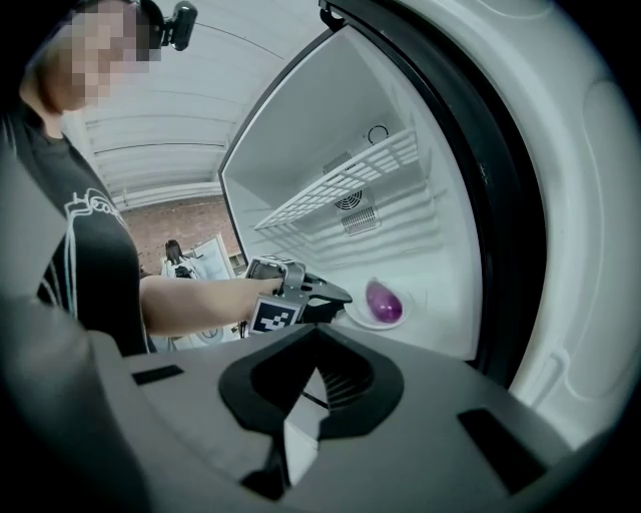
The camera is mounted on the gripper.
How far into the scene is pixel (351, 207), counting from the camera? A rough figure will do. around 14 inches
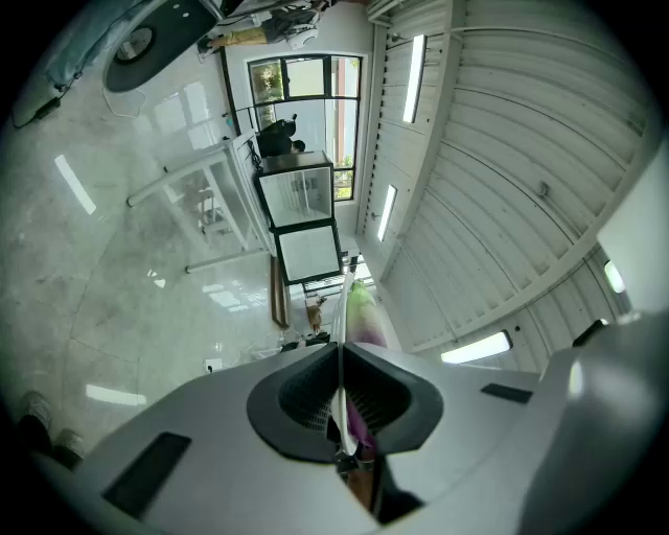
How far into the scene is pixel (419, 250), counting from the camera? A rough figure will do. around 106 inches
